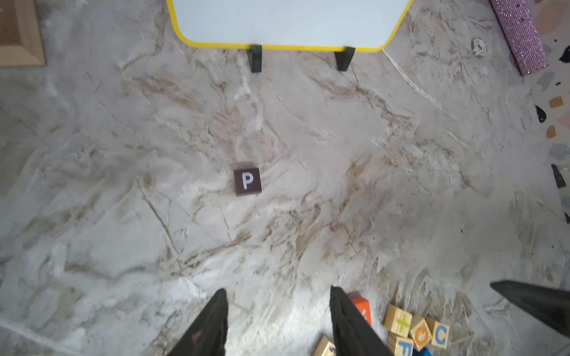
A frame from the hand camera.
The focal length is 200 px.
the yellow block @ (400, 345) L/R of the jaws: Right.
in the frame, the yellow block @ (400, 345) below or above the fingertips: Below.
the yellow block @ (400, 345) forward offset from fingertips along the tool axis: 8.7 cm.
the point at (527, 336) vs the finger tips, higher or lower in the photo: Lower.
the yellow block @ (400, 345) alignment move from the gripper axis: Right: 16.1 cm; down: 21.5 cm.
